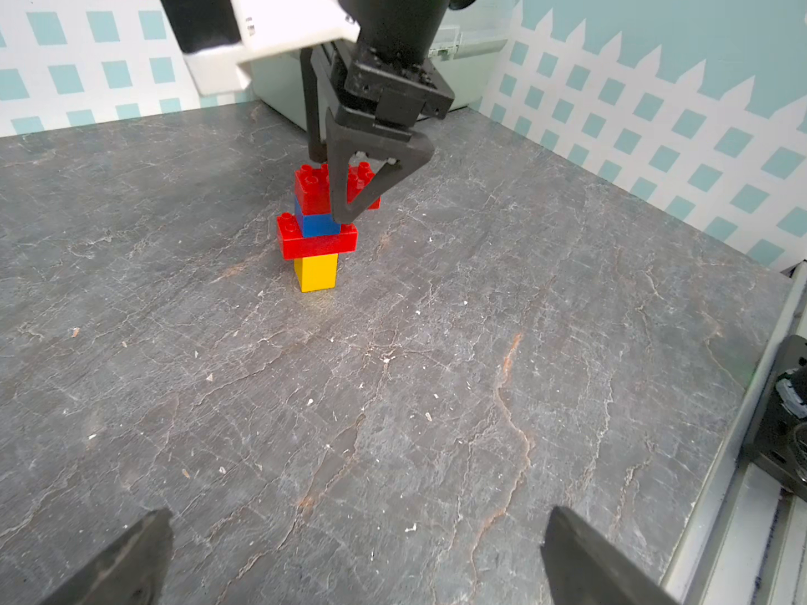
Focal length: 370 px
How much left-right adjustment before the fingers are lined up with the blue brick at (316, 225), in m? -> Left by 0.030 m
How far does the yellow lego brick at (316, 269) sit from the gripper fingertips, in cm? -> About 25.6 cm
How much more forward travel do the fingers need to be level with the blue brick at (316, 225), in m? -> About 0.238 m
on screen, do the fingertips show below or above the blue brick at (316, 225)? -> Below
